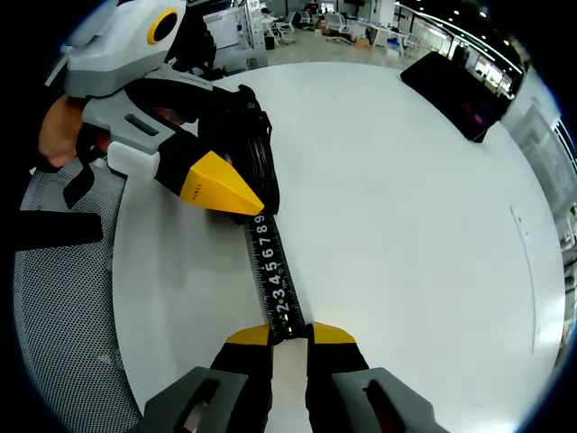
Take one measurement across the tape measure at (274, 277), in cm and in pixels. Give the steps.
Real span ≈ 2.2 cm
Edges: (257, 282), (290, 273)
Span in pixels = √((290 - 257)² + (282 - 273)²) = 34 px
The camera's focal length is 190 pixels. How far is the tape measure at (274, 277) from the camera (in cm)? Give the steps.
Depth = focal length · real span / span in pixels = 190 · 2.2 / 34 = 12.3 cm
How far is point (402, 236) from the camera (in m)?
0.150
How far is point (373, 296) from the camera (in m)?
0.134
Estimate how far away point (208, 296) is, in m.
0.140
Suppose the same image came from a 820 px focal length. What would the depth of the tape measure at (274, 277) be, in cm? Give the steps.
Depth = focal length · real span / span in pixels = 820 · 2.2 / 34 = 53.1 cm
